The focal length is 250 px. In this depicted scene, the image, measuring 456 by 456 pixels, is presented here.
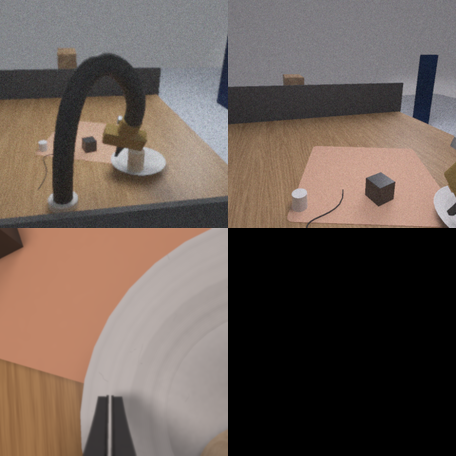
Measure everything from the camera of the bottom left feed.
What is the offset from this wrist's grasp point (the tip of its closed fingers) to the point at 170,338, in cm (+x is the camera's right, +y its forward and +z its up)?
(3.3, 1.9, 3.1)

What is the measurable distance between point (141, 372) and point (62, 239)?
10.3cm

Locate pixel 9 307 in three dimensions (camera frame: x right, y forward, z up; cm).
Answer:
(-7.2, 17.4, 2.4)

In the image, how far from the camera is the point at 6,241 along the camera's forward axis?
6.36 inches

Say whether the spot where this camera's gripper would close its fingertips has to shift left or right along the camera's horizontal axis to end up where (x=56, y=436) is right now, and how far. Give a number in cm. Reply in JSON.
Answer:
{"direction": "left", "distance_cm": 3.5}

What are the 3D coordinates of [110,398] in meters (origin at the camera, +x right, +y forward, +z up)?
(-0.002, 0.137, -0.031)

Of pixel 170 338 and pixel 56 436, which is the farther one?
pixel 56 436

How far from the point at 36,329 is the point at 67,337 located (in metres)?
0.023

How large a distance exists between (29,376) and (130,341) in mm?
77

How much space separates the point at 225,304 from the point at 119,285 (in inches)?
2.43

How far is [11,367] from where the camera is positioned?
17.2cm

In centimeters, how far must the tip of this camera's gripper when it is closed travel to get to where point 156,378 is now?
3.4

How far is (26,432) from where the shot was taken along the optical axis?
0.167m

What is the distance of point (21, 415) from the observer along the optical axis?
16.8 centimetres

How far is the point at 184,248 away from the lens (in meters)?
0.128

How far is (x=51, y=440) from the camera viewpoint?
0.163 metres

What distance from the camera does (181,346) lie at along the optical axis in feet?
0.465

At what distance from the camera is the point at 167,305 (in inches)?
5.34

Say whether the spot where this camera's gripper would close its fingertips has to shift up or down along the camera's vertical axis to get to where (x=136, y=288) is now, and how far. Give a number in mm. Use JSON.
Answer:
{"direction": "up", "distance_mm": 57}

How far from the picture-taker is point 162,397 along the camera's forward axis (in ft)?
0.469

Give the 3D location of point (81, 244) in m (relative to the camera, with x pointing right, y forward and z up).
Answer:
(-0.022, 0.165, 0.063)

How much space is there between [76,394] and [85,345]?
0.032 metres

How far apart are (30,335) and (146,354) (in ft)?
0.262
